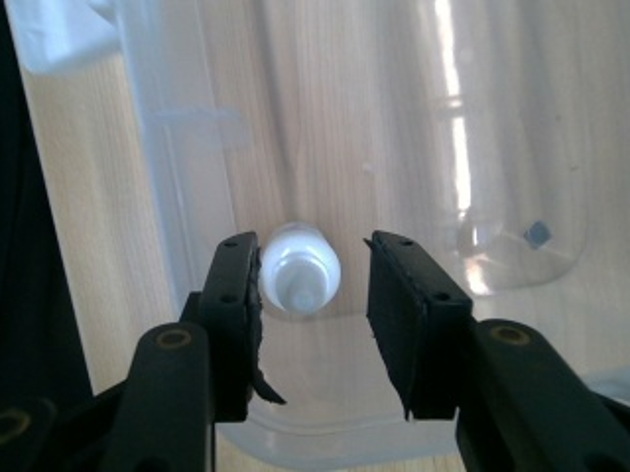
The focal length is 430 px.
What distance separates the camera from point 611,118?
0.217 m

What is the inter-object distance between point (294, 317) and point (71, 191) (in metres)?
0.126

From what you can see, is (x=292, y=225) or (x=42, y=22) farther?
(x=292, y=225)

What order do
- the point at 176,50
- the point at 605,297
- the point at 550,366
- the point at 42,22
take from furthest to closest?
the point at 605,297 → the point at 176,50 → the point at 42,22 → the point at 550,366

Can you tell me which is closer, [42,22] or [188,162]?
[42,22]

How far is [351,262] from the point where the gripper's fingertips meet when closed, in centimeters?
10.6

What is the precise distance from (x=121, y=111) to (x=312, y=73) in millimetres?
92

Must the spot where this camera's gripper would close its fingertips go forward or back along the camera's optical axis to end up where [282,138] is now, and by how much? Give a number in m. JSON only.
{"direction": "forward", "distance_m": 0.092}

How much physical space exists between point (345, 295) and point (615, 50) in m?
0.172

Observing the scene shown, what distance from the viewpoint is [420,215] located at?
0.708 ft

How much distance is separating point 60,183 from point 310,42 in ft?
0.452

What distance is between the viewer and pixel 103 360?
8.35 inches

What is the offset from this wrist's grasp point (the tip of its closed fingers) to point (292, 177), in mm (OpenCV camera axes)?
(-10, -35, 95)

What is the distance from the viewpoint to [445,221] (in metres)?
0.217

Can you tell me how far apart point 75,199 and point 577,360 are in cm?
26.9

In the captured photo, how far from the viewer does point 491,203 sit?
0.218 metres

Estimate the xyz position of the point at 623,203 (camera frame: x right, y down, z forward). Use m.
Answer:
(0.152, -0.016, 0.224)

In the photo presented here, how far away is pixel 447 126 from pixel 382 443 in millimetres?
168

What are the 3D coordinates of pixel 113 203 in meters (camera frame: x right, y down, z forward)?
(-0.099, -0.016, 0.202)

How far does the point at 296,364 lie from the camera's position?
22.2 cm

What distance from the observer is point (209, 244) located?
0.686ft

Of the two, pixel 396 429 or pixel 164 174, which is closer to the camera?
pixel 164 174

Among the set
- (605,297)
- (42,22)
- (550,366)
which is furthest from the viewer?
(605,297)

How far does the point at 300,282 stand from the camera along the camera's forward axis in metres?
0.146

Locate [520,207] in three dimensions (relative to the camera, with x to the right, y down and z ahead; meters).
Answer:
(0.101, -0.014, 0.220)

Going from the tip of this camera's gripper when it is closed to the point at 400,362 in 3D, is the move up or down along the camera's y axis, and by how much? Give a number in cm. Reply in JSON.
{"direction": "down", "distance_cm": 1.8}

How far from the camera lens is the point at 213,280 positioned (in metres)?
0.082
